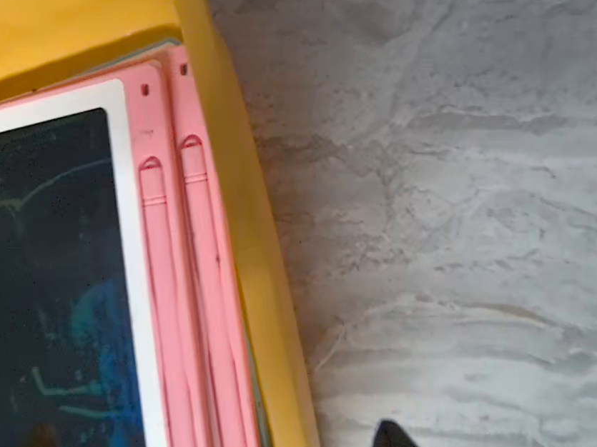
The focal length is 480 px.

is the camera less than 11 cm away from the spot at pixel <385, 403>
no
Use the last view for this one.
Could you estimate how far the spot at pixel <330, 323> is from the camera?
~18.5 cm
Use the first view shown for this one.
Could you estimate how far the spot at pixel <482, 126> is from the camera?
~17.1 cm
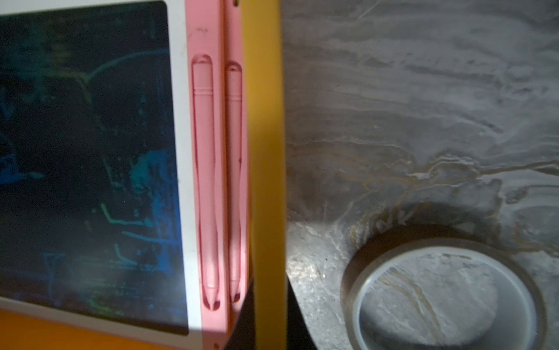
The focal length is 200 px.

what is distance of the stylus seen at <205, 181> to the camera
~9.9 cm
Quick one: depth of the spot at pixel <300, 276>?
~12.6 cm
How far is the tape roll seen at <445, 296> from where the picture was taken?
~11.4 cm
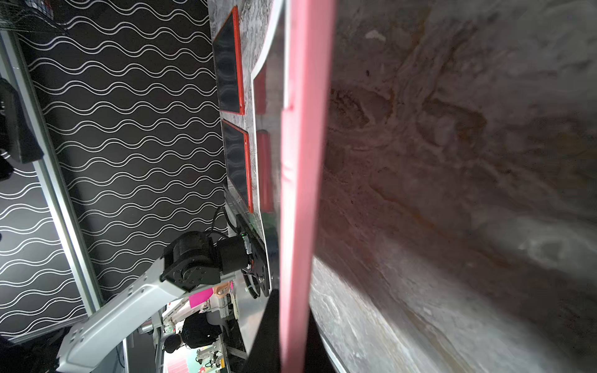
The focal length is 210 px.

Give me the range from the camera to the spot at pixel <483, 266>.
~8.3 cm
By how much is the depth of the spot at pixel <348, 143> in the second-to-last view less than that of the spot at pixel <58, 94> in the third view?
36.9 cm
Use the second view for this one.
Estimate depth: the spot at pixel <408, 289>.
~11.7 cm
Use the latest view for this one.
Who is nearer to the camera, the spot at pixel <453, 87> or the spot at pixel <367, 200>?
the spot at pixel <453, 87>
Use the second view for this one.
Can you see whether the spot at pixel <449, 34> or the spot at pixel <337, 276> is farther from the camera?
the spot at pixel <337, 276>
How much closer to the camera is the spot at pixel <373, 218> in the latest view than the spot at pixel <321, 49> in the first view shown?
4.8 cm
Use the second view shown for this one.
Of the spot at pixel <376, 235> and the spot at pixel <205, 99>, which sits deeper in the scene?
the spot at pixel <376, 235>
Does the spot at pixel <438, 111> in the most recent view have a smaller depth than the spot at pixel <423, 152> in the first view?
yes
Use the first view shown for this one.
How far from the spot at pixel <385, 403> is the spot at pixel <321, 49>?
~12.2 cm
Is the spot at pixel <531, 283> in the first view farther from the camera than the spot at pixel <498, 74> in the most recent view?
yes
